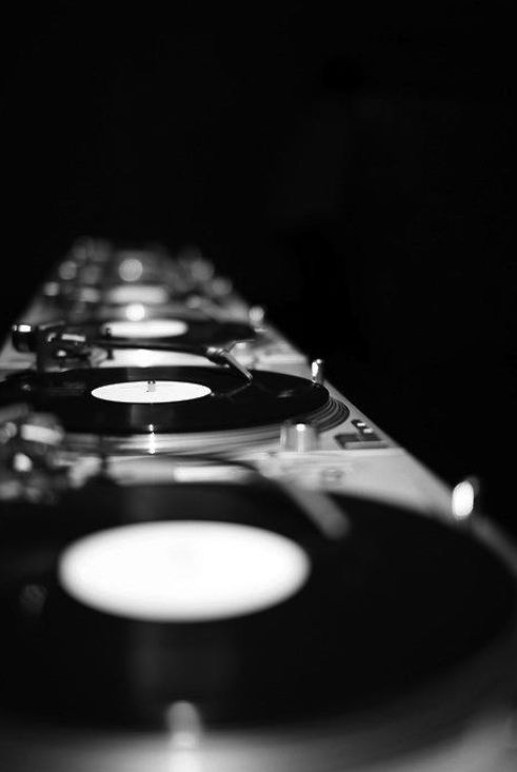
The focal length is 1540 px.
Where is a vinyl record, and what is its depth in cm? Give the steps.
Location: (166, 329)
Edge pixels: (67, 327), (255, 333)
Apparent size = √((255 − 67)² + (333 − 327)²) = 188 px
True size ≈ 29.0 cm
Depth = focal length × true size / apparent size = 1540 × 29.0 / 188 = 237.6 cm
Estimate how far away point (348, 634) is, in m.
0.829
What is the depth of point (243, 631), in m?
0.826
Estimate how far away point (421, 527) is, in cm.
98.1
